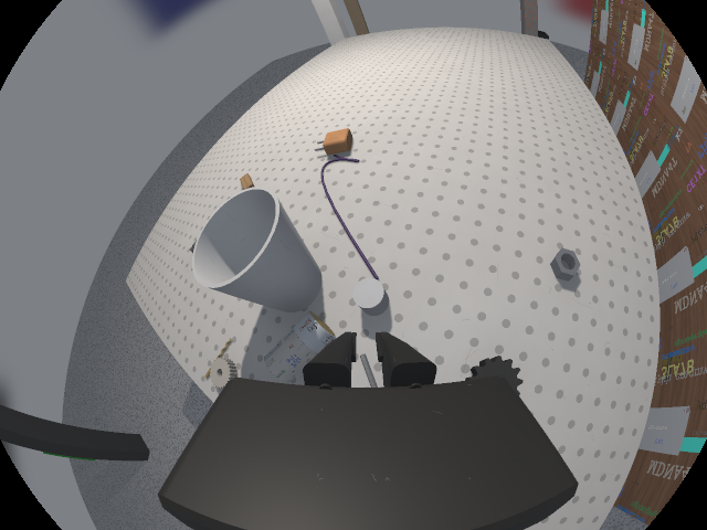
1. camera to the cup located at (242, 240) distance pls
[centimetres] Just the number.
22.4
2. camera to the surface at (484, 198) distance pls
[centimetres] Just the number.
23.4
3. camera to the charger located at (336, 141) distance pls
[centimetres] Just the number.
32.1
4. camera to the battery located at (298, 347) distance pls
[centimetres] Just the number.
19.1
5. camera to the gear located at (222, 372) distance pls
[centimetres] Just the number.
22.3
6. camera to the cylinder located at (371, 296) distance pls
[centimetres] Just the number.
19.9
